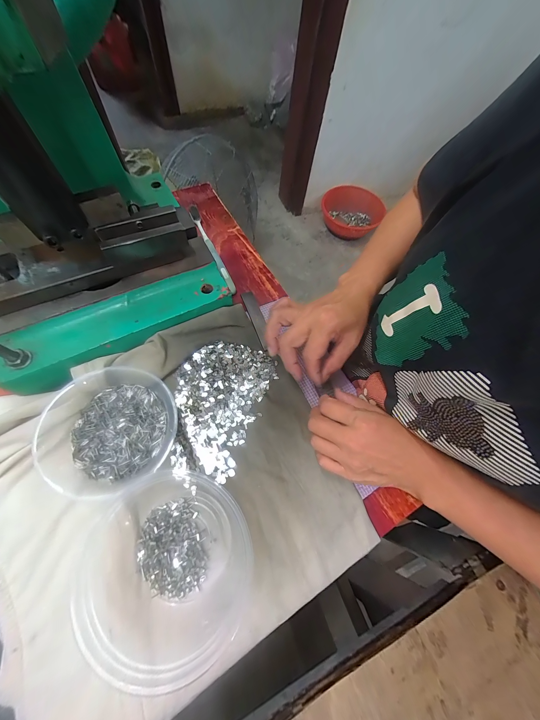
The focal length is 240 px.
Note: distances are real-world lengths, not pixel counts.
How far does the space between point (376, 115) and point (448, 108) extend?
1.671ft

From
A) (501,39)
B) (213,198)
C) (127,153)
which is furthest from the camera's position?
(127,153)

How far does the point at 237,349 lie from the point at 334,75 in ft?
4.279

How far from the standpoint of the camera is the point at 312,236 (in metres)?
1.494

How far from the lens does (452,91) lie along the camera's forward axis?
129.9cm

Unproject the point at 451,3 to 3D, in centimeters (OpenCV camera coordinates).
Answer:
(71.0, -139.6, 97.0)

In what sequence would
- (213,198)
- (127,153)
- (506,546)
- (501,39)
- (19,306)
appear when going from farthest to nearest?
(127,153) → (501,39) → (213,198) → (19,306) → (506,546)

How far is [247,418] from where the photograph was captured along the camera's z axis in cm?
28.3

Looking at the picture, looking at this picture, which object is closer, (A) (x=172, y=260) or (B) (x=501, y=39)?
(A) (x=172, y=260)

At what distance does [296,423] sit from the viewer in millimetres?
287

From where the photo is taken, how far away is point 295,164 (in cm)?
125.7

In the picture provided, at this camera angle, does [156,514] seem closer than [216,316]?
Yes

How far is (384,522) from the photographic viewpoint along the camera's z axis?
26.5 cm

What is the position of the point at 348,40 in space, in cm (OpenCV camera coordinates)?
(28.0, -114.1, 87.5)

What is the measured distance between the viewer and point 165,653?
201mm

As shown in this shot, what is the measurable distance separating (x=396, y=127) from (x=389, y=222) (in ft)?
5.243

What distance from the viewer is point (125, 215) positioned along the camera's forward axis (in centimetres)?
25.1

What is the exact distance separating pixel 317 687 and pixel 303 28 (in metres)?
1.558

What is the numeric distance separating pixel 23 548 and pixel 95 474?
3.72 inches

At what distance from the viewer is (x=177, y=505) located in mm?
245

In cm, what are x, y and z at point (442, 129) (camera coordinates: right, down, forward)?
(102.6, -137.0, 147.0)

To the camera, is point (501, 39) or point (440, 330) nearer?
point (440, 330)

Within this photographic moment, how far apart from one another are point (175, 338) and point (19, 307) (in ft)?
0.506
